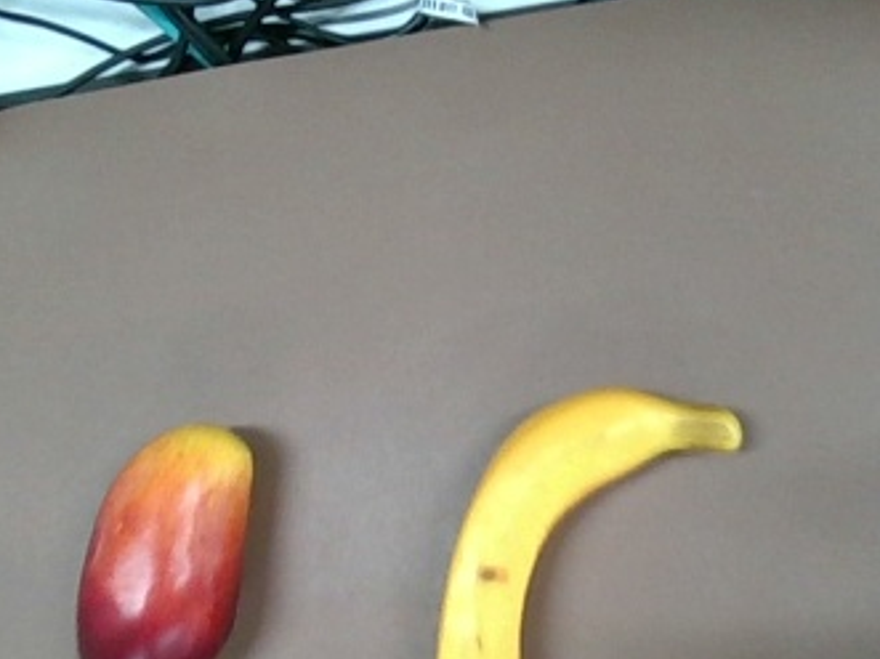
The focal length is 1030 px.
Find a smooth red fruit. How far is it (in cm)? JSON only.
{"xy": [163, 564], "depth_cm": 40.9}
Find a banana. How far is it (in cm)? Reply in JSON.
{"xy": [583, 442], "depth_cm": 39.4}
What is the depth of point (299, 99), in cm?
45.8
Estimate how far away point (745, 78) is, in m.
0.416
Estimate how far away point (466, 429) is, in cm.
43.7
